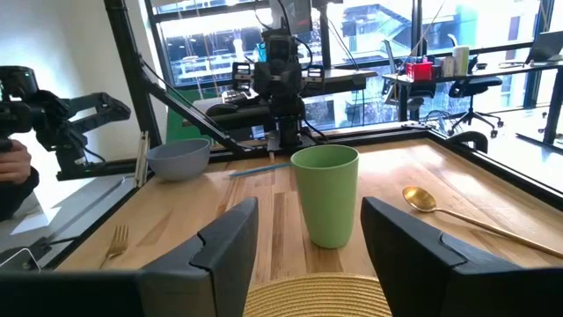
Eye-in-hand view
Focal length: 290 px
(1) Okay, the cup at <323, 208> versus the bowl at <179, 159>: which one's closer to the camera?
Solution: The cup.
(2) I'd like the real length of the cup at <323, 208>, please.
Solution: Roughly 136 millimeters.
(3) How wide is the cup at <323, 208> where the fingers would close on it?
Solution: Roughly 69 millimeters.
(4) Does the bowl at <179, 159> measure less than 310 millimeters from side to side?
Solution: Yep.
